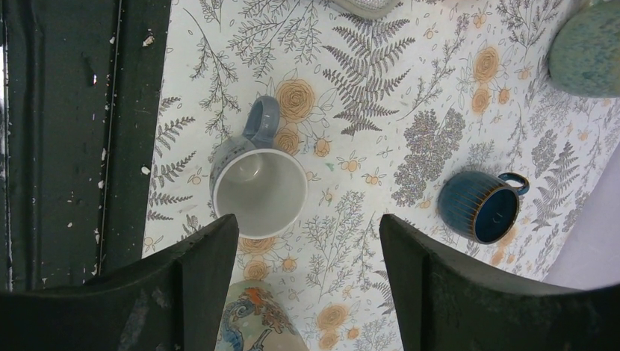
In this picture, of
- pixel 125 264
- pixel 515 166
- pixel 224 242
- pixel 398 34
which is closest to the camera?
pixel 224 242

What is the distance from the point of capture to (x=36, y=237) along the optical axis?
259mm

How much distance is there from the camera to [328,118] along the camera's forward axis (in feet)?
1.059

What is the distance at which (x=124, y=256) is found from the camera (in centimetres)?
29.4

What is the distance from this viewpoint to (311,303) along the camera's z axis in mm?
402

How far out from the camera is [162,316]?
76 mm

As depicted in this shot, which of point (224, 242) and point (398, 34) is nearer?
point (224, 242)

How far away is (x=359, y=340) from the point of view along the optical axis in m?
0.466

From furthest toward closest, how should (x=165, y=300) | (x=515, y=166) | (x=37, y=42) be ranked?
(x=515, y=166)
(x=37, y=42)
(x=165, y=300)

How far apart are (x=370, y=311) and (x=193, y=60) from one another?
38.6 cm

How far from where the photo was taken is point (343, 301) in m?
0.423

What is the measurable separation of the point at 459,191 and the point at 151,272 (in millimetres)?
381

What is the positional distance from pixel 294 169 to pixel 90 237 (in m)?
0.192

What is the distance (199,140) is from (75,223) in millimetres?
123

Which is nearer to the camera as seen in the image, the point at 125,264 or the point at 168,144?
the point at 168,144

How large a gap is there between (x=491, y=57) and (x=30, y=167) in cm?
46.1

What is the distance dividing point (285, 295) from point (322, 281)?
4.8 cm

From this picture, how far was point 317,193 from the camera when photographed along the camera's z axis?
1.146ft

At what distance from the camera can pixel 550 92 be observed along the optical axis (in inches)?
17.07

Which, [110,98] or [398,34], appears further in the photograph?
[398,34]

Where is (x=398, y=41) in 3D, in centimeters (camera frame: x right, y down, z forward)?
(8.8, -13.3, 32.3)

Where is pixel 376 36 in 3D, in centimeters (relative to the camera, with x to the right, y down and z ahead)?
(6.4, -13.3, 31.2)

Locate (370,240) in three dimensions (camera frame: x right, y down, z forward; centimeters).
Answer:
(7.5, 8.2, 40.4)
